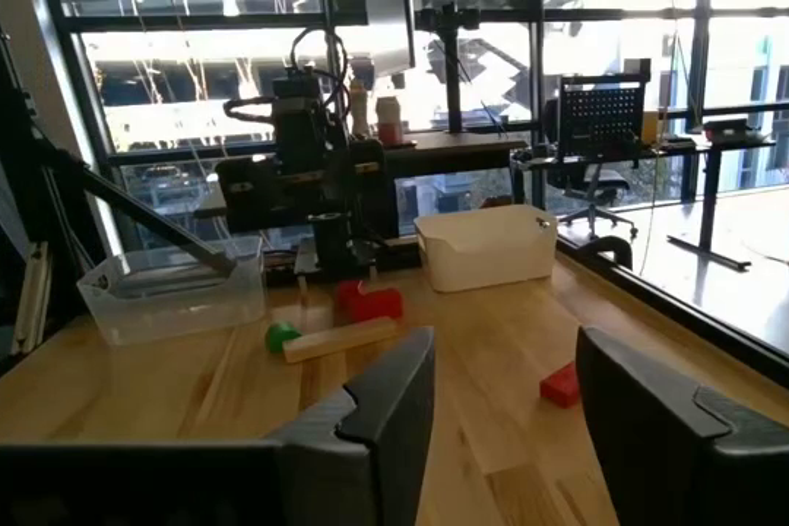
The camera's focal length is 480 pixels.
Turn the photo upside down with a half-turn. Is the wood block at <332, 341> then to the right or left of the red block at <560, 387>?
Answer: right
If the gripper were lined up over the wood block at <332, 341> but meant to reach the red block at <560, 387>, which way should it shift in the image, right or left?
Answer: right
